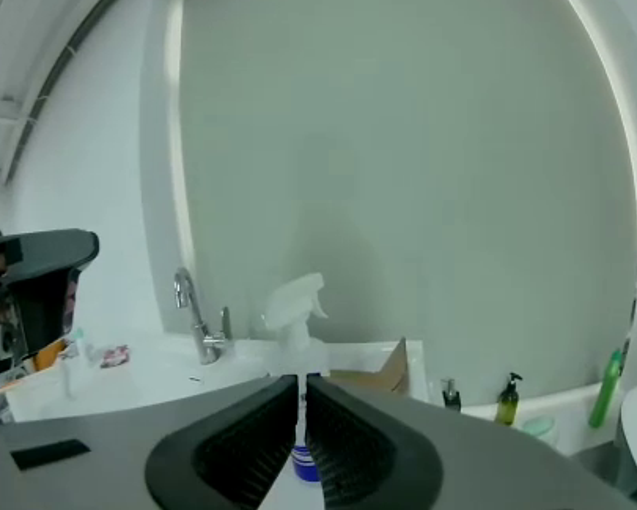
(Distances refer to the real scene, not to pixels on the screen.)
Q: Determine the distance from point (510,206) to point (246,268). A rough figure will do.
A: Estimated: 819 millimeters.
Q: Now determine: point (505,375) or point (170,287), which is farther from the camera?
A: It's point (170,287).
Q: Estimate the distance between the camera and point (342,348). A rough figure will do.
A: It's about 532 millimeters away.
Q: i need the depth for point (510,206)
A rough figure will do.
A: Looks like 539 millimeters.
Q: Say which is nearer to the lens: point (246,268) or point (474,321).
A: It's point (474,321).
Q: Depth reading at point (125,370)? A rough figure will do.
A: The camera is 573 millimeters from point (125,370).
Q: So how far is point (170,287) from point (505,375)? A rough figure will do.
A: That's roughly 1148 millimeters.
